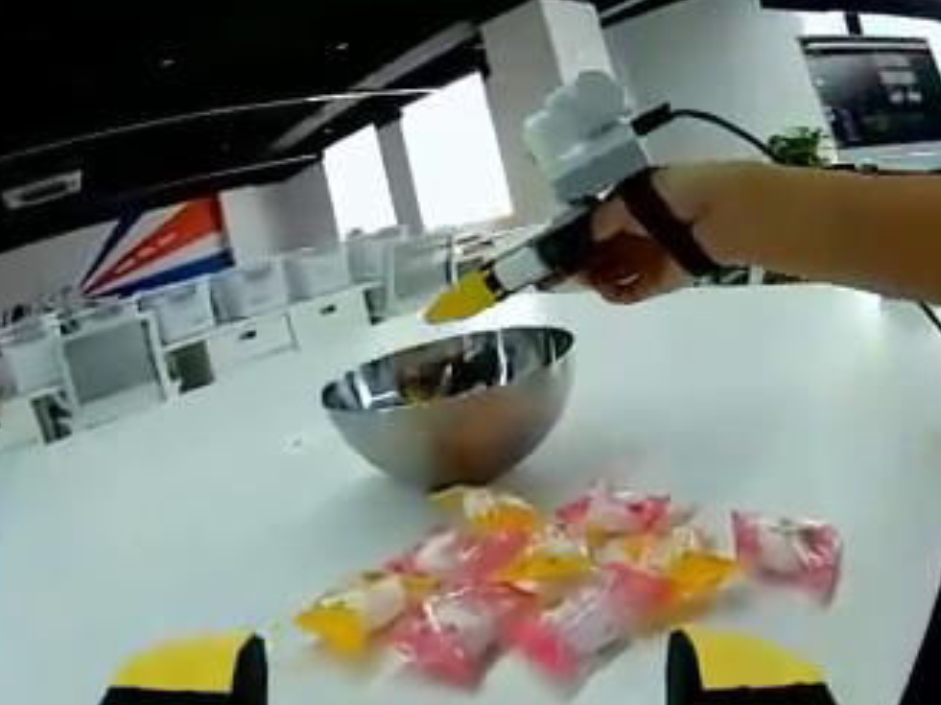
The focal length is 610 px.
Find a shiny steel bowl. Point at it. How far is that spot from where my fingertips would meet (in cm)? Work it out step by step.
Where the fingertips would meet: pixel (451, 583), depth ≈ 12.4 cm
Shiny steel bowl: pixel (456, 410), depth ≈ 37.4 cm
Forward = object depth - fingertip depth = 37.4 - 12.4 = 25.0 cm
Right of the fingertips ≈ -0.2 cm
Down from the fingertips ≈ -1.3 cm
Straight-line distance = √(forward² + right² + down²) = √(25.0² + (-0.2)² + (-1.3)²) = 25.0 cm
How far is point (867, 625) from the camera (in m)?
0.199
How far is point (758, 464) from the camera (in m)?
0.368
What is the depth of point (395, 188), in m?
5.564
